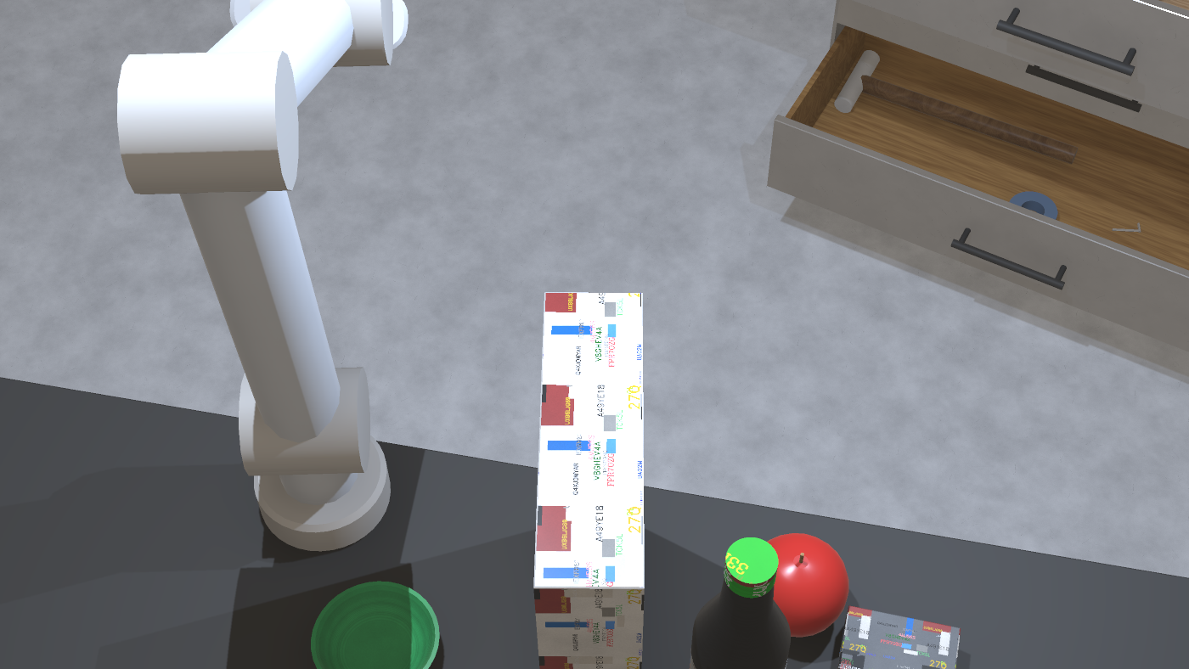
Input: how far away is the box located at (590, 483) from the spot at (335, 423)
Reply in plain English.
Output: Straight line: 0.27 m.
Input: how far away is the spot at (59, 267) from the spot at (379, 424)
Reply in plain English.
Output: Straight line: 0.56 m.
Input: how far away is the spot at (171, 204) from the spot at (323, 342)
Reply in plain English.
Output: Straight line: 1.56 m.
Input: how far away is the spot at (1045, 616) from the spot at (250, 481)
Reply in plain English.
Output: Straight line: 0.59 m.
